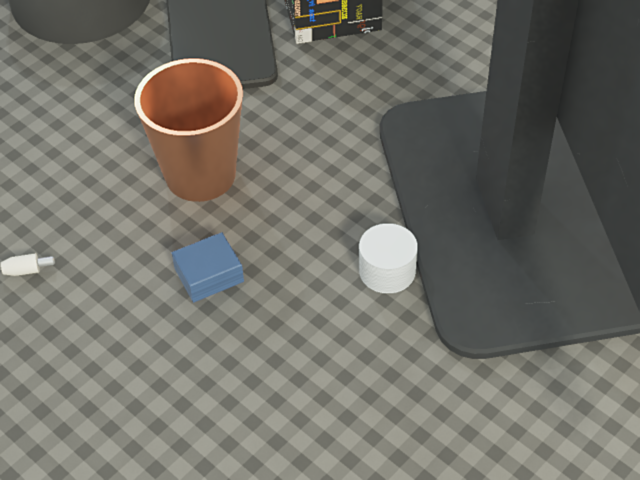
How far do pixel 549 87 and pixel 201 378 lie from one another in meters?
0.27

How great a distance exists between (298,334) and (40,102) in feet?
0.93

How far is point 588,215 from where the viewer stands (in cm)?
79.0

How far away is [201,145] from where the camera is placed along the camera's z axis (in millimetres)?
764

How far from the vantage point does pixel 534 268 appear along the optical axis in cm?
76.4

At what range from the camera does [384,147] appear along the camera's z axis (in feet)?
2.74

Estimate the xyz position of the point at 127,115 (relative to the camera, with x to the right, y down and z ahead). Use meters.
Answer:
(-0.141, -0.091, 0.872)

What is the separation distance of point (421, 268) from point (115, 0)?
0.33m

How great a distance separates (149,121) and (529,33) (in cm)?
25.4

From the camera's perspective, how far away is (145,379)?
0.73 m

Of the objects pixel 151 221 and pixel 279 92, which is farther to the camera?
pixel 279 92

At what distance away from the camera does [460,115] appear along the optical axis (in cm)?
85.1

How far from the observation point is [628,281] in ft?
2.04

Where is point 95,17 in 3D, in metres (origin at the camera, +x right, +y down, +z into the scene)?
(-0.170, -0.169, 0.906)

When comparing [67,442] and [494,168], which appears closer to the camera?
[67,442]

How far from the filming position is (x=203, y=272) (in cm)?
75.7

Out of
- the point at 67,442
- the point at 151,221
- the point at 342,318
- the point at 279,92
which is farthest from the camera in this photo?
the point at 279,92
